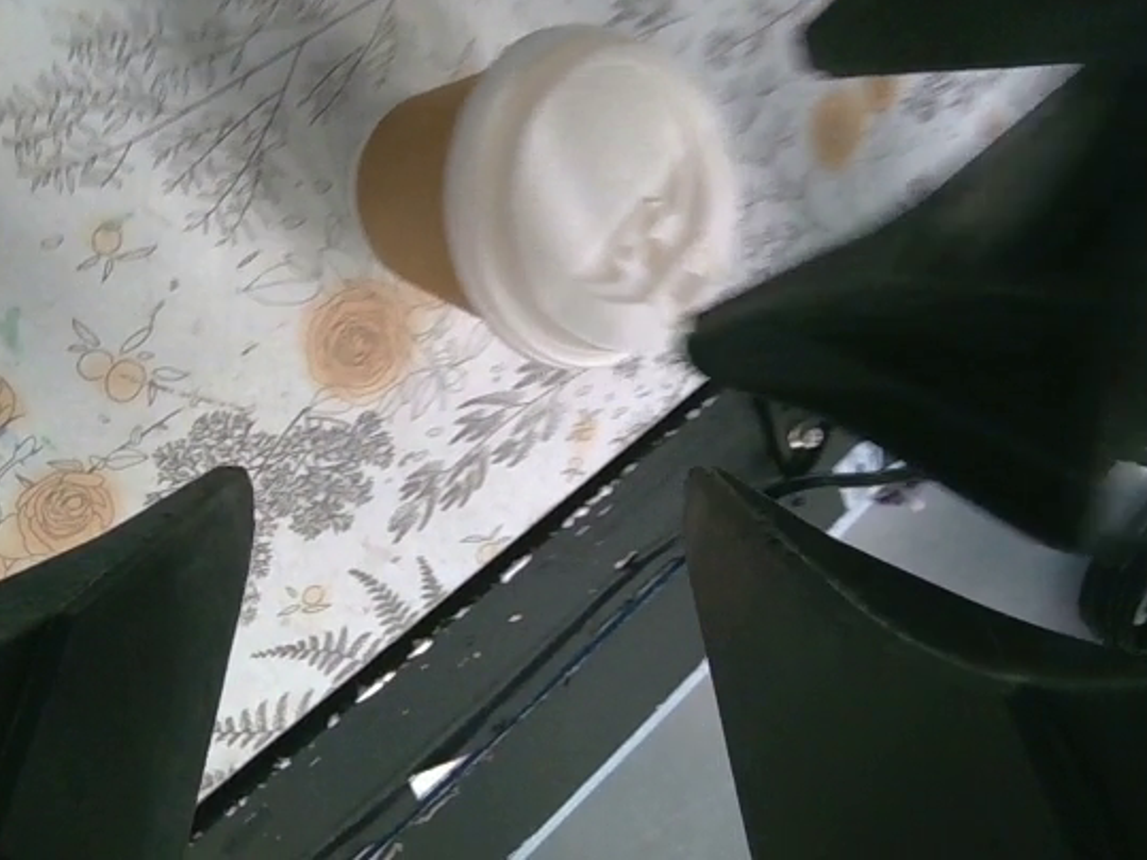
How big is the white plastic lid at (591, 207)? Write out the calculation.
Actual size ≈ 8.3 cm
Edges: (591, 28), (591, 365)
Apparent size = 365 − 28 = 337 px
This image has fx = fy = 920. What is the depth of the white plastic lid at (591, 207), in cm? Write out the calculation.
Depth = focal length × actual size ÷ apparent size = 920 × 8.3 ÷ 337 = 22.7 cm
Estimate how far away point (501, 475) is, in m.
0.358
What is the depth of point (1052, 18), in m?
0.189
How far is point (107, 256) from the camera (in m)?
0.264
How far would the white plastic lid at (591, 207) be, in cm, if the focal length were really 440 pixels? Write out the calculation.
Depth = focal length × actual size ÷ apparent size = 440 × 8.3 ÷ 337 = 10.8 cm
